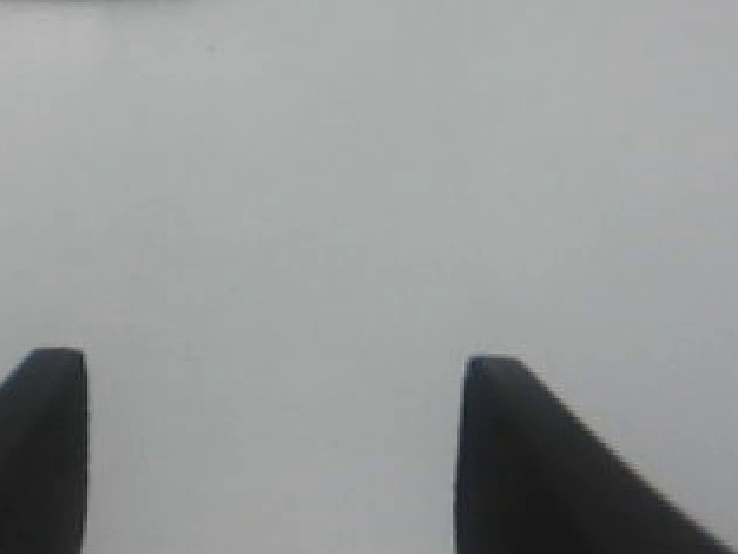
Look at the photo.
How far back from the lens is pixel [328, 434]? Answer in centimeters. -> 40.6 centimeters
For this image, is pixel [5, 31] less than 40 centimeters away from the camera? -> no
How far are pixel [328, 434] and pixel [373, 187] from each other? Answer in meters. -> 0.109 meters
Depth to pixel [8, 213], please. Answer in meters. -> 0.454 meters
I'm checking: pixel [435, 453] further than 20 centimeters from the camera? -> yes
